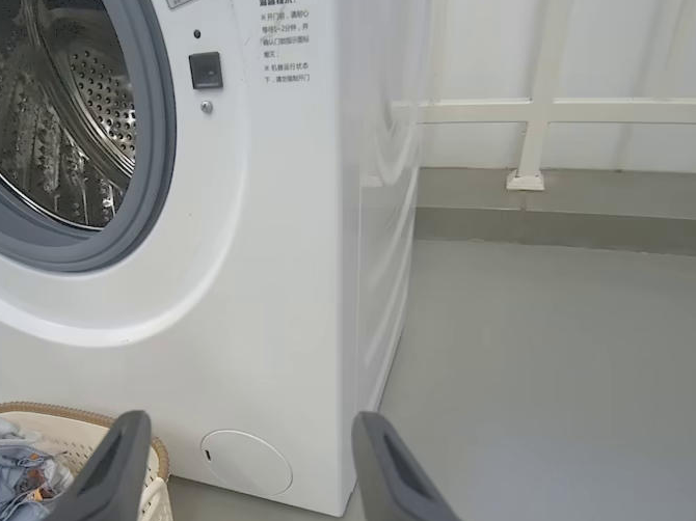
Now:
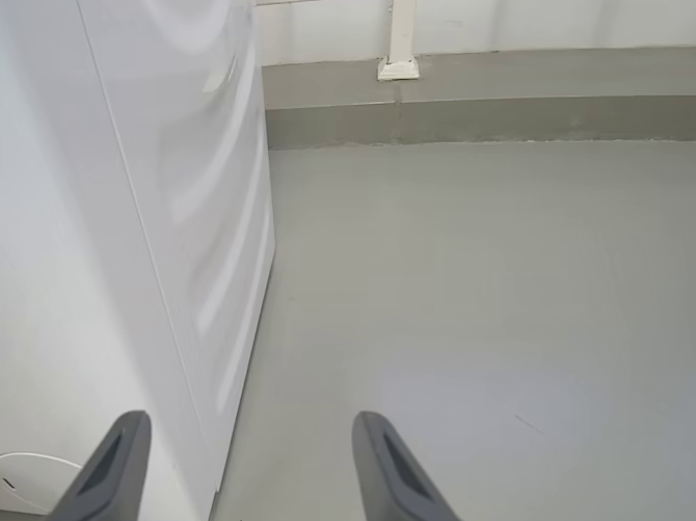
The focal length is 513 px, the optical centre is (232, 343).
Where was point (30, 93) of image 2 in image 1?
[342, 221]
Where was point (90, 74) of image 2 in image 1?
[359, 208]
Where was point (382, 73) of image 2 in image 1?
[511, 184]
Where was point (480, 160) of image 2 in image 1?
[595, 265]
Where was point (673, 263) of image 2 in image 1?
out of view
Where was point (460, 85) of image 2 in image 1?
[582, 199]
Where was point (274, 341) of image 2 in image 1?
[403, 391]
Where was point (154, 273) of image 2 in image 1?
[359, 320]
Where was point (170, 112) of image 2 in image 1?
[378, 223]
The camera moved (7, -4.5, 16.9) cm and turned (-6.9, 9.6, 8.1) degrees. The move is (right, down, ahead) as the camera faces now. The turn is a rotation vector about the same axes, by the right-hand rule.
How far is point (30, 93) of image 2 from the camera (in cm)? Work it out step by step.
Same point in image 1: (342, 221)
Lens distortion: small
Corrected for the turn = (342, 221) rotated by (6.9, -9.6, -8.1) degrees = (234, 148)
Disparity in x = 234 − 30 = 204 px
Pixels from centre = 234 − 232 = 2 px
Depth = (focal length × move right − pixels from centre × move ahead) ÷ disparity = (513 × 7 − 2 × 16.9) ÷ 204 = (3591 − 33.8) ÷ 204 = 3557.2 ÷ 204 = 17.4 cm
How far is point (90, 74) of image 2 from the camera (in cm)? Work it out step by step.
Same point in image 1: (359, 208)
Lens distortion: small
Corrected for the turn = (359, 208) rotated by (6.9, -9.6, -8.1) degrees = (249, 133)
Disparity in x = 249 − 90 = 159 px
Pixels from centre = 249 − 232 = 17 px
Depth = (focal length × move right − pixels from centre × move ahead) ÷ disparity = (513 × 7 − 17 × 16.9) ÷ 159 = (3591 − 287.3) ÷ 159 = 3303.7 ÷ 159 = 20.8 cm
